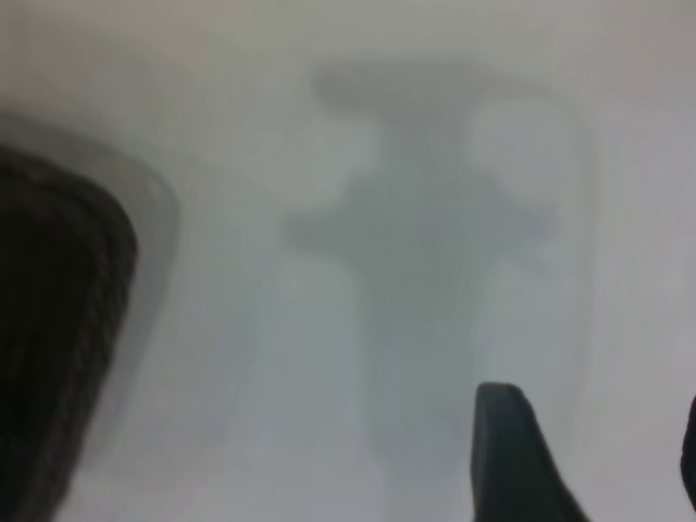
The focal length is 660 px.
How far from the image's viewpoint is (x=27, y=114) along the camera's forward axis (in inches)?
14.30

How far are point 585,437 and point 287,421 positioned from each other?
0.191 metres

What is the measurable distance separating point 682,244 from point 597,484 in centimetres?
16.4

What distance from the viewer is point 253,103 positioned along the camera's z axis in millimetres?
372

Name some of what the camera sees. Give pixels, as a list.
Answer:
- black basket (54, 327)

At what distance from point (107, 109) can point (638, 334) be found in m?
0.344

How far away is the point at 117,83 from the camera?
1.196 feet

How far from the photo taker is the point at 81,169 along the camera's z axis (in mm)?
371

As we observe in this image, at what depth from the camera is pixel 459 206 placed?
1.289 feet

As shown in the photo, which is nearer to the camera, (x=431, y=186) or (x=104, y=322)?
(x=104, y=322)

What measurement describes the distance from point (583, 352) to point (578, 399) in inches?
1.22

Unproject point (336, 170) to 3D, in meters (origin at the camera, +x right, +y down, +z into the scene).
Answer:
(-0.003, -0.056, 0.383)

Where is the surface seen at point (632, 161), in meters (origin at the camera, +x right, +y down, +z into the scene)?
(0.172, -0.063, 0.397)

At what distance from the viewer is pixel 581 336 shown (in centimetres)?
41.5

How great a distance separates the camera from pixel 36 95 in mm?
362

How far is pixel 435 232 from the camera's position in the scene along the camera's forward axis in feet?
1.294

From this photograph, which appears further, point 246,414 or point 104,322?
point 246,414

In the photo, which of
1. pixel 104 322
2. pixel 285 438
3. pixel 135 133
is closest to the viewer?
pixel 104 322
